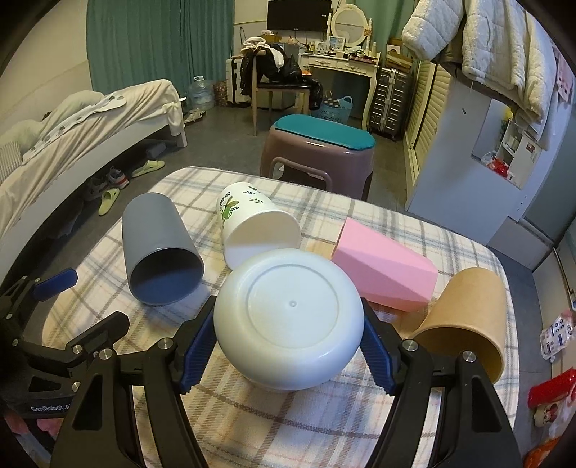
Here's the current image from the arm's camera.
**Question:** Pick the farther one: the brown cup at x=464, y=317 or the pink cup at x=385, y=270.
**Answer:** That would be the pink cup.

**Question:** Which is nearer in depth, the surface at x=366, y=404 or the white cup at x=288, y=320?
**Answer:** That's the white cup at x=288, y=320.

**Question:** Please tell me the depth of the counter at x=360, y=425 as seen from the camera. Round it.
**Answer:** It's about 12 cm away.

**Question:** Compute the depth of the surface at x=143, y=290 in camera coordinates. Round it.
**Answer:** About 17 cm from the camera.

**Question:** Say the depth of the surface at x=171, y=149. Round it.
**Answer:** Close to 150 cm.

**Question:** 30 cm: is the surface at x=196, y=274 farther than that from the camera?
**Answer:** No.

